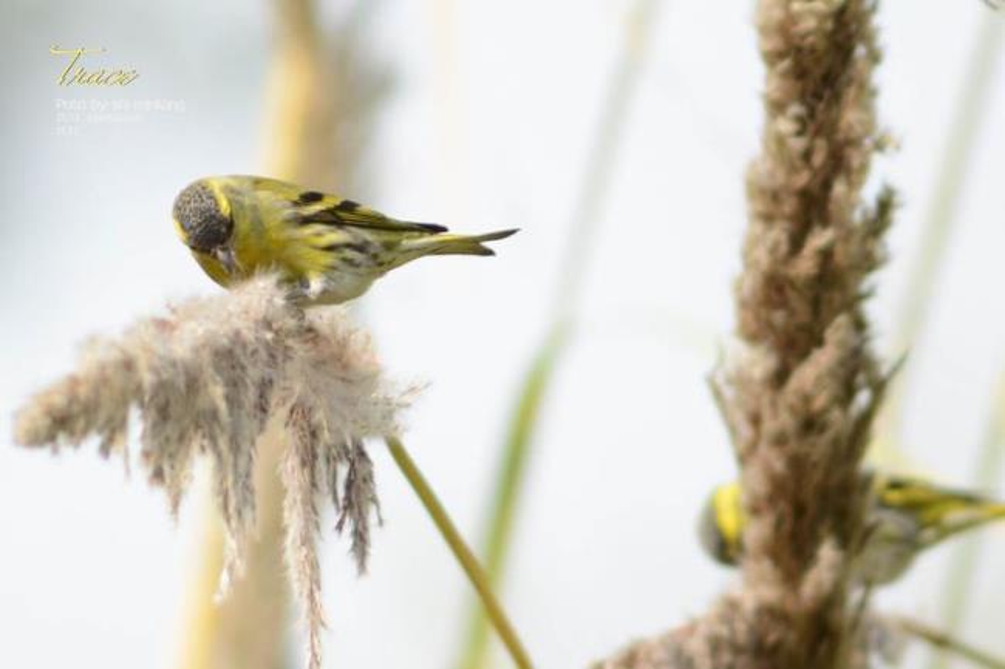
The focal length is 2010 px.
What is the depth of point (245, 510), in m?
0.464
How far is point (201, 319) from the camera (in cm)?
46.0
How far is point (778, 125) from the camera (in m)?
0.573
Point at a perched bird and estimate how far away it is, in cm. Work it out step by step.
Location: (303, 238)
Endpoints: (173, 217), (492, 254)
Size in the image = sqrt((492 - 173)**2 + (254 - 217)**2) = 321 px
True size ~ 10.3 cm
Distance from the camera = focal length * true size / size in the image = 2010 * 10.3 / 321 = 64.5 cm
